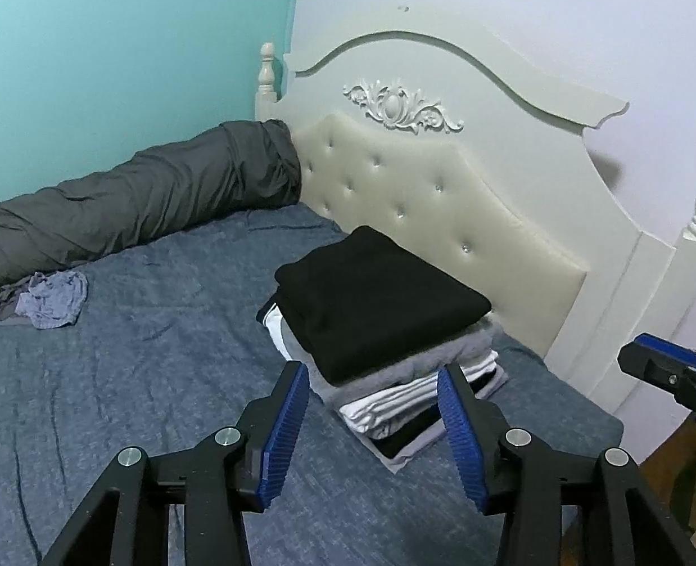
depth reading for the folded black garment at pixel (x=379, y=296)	416 mm
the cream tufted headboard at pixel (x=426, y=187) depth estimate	714 mm
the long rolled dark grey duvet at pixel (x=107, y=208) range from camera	803 mm
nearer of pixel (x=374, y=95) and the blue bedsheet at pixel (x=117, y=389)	The blue bedsheet at pixel (x=117, y=389)
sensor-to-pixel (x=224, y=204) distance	995 mm
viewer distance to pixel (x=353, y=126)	827 mm
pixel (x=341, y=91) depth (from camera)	828 mm
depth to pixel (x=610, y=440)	427 mm
